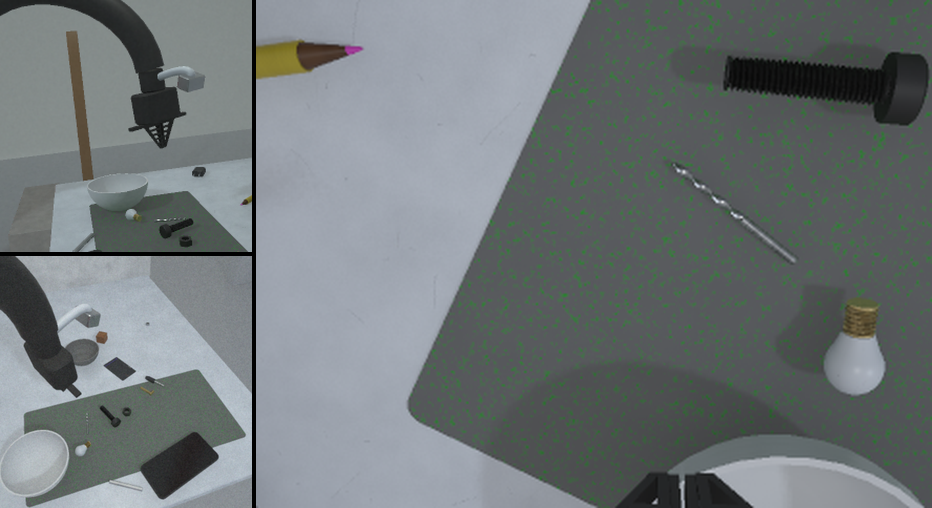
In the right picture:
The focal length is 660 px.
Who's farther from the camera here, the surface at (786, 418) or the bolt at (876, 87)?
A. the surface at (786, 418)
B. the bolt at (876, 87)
A
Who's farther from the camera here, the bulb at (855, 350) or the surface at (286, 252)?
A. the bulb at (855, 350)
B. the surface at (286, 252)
B
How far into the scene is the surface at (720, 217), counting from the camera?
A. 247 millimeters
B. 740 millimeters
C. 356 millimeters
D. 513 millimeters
A
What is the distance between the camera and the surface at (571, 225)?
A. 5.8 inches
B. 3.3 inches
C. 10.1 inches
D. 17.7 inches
C
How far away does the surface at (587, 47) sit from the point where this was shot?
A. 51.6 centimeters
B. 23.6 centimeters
B
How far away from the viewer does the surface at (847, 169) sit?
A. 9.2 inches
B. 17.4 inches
A
